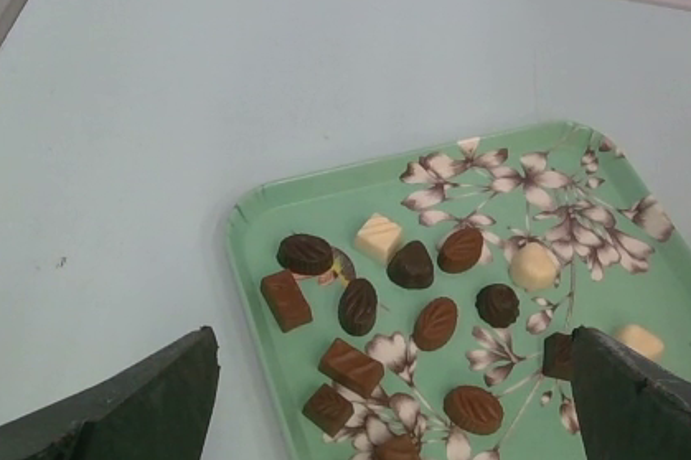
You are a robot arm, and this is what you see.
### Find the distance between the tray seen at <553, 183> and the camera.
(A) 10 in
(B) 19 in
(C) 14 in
B

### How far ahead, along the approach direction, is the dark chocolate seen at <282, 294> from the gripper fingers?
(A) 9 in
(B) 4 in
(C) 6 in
C

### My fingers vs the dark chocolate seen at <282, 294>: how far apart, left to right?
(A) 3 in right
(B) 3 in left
B

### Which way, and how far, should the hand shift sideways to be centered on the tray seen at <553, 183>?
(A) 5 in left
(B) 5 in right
B

